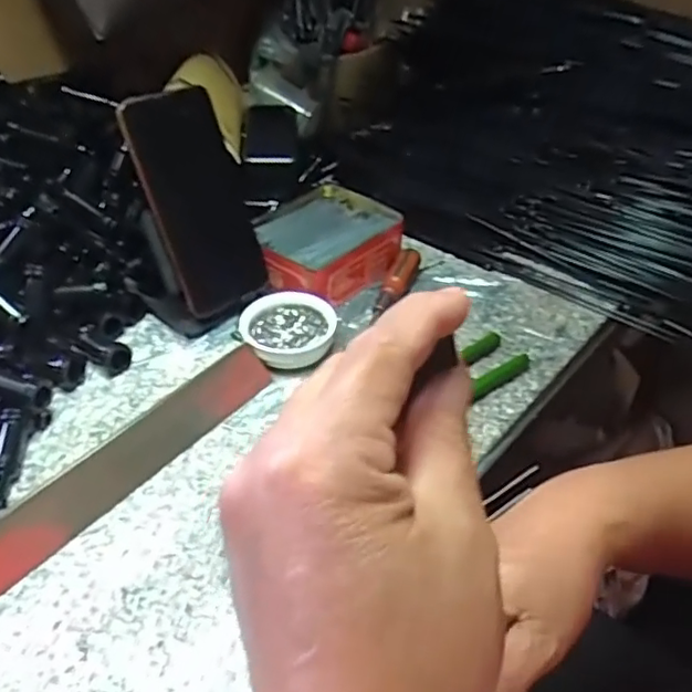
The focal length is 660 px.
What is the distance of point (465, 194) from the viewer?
0.67 metres

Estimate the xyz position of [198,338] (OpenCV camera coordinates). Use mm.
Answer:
(-121, -6, 544)

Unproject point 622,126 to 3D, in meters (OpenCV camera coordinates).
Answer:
(0.271, -0.215, 0.651)

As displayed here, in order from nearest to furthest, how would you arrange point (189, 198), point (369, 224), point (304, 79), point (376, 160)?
point (189, 198) → point (369, 224) → point (376, 160) → point (304, 79)

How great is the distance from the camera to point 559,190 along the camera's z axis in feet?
2.13

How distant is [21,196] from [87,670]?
40.7cm

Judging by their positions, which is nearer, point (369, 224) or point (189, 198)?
point (189, 198)

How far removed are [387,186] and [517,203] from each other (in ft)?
0.46

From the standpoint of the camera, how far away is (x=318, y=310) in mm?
541

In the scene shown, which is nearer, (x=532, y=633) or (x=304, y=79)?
(x=532, y=633)

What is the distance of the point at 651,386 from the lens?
1.08 m

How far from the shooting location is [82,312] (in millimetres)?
541

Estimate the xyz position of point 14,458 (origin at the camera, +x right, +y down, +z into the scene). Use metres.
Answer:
(-0.216, 0.073, 0.434)

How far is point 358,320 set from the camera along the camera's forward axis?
56.6 centimetres

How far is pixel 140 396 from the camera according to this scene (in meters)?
0.50

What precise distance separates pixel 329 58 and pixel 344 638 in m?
0.81

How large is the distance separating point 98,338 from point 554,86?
20.31 inches

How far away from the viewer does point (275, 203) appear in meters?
0.64

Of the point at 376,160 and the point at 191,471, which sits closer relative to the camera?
the point at 191,471

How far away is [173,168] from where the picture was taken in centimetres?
51.5

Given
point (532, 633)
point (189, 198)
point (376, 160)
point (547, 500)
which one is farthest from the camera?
point (376, 160)

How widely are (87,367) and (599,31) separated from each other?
1.925 ft

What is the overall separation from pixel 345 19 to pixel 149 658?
743mm
